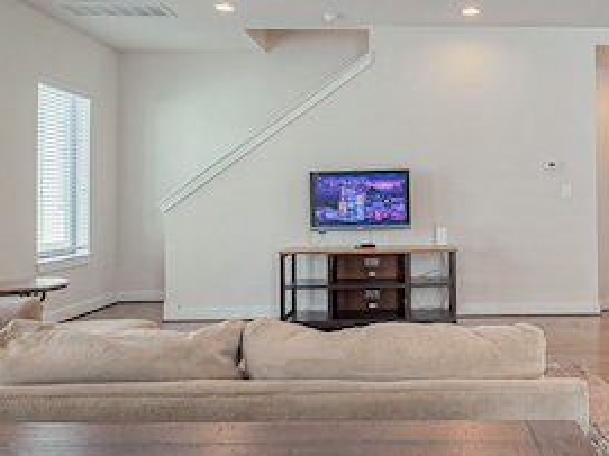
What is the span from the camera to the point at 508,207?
5.68m

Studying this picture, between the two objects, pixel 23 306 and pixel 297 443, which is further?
pixel 23 306

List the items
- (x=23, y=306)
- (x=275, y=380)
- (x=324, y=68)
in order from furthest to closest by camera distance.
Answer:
(x=324, y=68) → (x=23, y=306) → (x=275, y=380)

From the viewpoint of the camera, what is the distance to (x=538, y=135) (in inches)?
219

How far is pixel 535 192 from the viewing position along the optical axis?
5.61 m

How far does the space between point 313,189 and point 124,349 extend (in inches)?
165

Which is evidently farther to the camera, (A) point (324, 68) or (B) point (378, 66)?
(A) point (324, 68)

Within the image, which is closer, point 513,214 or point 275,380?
point 275,380

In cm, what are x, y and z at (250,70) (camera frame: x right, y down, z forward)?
(-57, -188, 721)

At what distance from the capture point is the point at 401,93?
5.81 m

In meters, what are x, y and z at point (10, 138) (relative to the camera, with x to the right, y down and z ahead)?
(-2.36, -0.78, 5.56)

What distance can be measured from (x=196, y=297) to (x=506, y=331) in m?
5.01

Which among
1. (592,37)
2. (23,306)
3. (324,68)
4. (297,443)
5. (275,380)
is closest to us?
(297,443)

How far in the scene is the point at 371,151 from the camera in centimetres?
593

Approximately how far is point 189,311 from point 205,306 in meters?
0.16

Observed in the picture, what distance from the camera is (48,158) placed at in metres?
6.39

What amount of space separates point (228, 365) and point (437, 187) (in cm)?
446

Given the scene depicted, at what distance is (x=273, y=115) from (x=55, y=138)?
7.31 feet

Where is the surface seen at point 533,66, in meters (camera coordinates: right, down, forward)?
(2.31, -1.63, 5.55)

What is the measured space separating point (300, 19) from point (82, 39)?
2.38 m

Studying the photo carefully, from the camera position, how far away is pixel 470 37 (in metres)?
5.66

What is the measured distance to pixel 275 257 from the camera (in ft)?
20.3

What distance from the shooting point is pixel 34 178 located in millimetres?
5905
